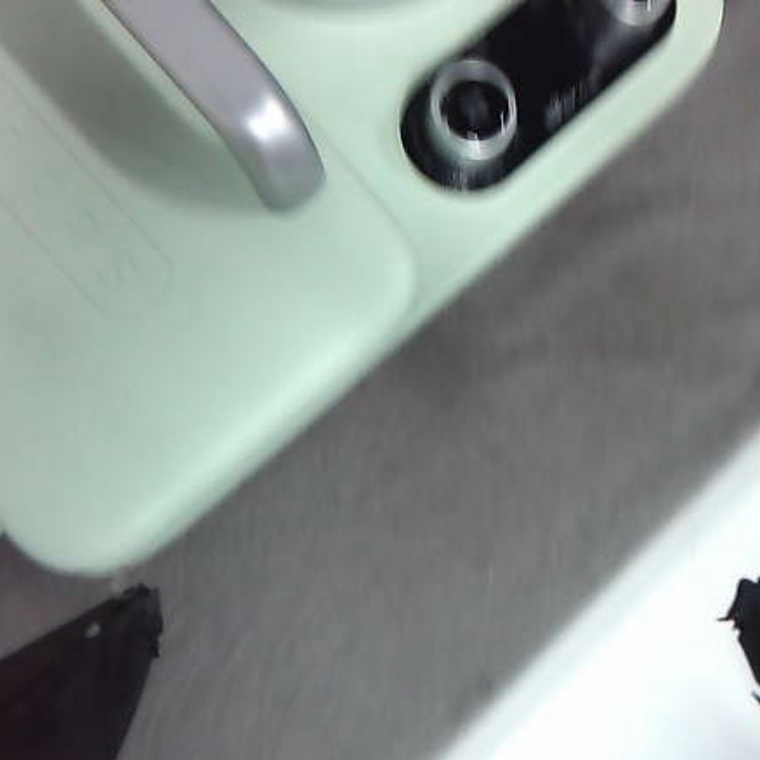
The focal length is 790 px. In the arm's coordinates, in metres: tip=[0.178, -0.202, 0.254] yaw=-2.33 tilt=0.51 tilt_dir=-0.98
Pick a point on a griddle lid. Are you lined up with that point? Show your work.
Griddle lid: pixel (111, 313)
Spot straight below the gripper: (390, 555)
Offset right in the picture: about -0.095 m
Offset up in the picture: about 0.082 m
Picture right, in the arm's axes = (cos(yaw), sin(yaw)) = (cos(-2.33), sin(-2.33)) = (-0.688, -0.725)
Picture up, in the arm's axes = (-sin(yaw), cos(yaw)) = (0.725, -0.688)
Move = offset right * picture right + offset up * picture up = -0.095 * (-0.688, -0.725) + 0.082 * (0.725, -0.688) = (0.125, 0.012) m
Goal = tip + move = (0.178, -0.202) + (0.125, 0.012) = (0.303, -0.190) m
Length of the move = sqrt(0.125^2 + 0.012^2) = 0.126 m
Lined up (within 0.02 m)? 0.126 >= 0.02, so no
